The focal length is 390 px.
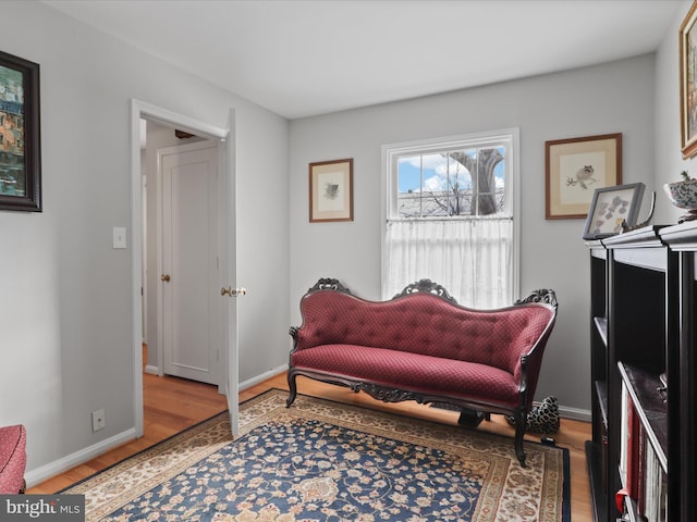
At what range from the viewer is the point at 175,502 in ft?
6.14

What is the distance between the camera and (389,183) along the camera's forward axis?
3570 mm

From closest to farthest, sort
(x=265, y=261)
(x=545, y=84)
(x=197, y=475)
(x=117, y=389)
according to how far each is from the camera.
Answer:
(x=197, y=475) < (x=117, y=389) < (x=545, y=84) < (x=265, y=261)

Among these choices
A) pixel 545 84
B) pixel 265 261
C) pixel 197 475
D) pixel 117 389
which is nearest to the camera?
pixel 197 475

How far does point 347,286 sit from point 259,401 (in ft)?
4.18

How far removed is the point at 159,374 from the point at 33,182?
7.90ft

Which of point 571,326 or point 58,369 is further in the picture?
point 571,326

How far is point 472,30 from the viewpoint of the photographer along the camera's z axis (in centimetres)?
237

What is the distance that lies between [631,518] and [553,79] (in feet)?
9.28

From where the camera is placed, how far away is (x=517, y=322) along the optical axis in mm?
2744

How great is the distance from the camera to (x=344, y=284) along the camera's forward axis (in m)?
3.75

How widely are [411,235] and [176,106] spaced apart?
210cm

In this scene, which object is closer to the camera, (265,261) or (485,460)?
(485,460)

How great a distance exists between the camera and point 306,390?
3.45 meters

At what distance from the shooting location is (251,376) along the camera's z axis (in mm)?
3578

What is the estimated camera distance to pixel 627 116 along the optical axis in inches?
107

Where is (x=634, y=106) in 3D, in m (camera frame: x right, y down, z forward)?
(1.95, -1.06, 2.69)

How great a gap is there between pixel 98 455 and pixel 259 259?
1.88m

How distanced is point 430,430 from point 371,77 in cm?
261

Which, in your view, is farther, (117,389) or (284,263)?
(284,263)

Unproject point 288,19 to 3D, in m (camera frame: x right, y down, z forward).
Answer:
(-0.35, -1.39, 2.25)

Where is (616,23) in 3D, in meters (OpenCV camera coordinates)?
(1.55, -1.38, 2.28)

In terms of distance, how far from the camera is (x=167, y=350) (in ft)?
12.6
